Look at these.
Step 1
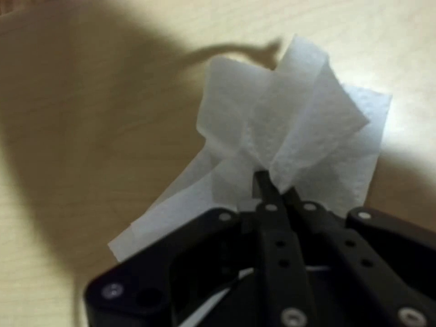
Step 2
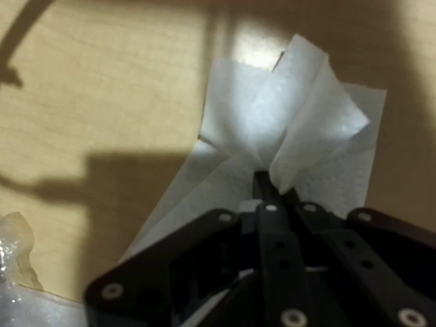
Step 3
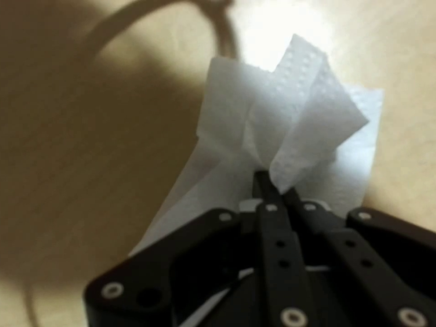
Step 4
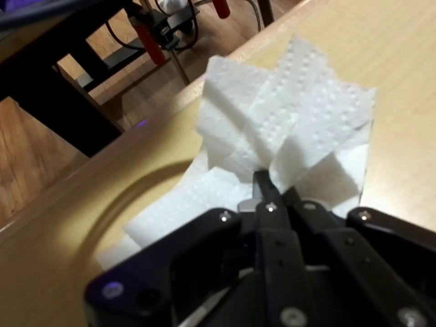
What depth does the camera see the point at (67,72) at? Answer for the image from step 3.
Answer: 19.3 cm
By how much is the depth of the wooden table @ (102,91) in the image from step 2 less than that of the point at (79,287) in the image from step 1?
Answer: 3.8 cm
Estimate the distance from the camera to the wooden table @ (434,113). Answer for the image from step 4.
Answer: 17.2 cm
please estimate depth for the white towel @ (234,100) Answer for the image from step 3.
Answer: 16.3 cm
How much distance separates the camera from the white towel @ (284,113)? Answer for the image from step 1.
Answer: 16.4 cm
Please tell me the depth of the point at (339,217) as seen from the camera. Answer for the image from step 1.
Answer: 13.0 cm
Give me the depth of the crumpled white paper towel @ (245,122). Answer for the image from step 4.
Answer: 16.6 cm
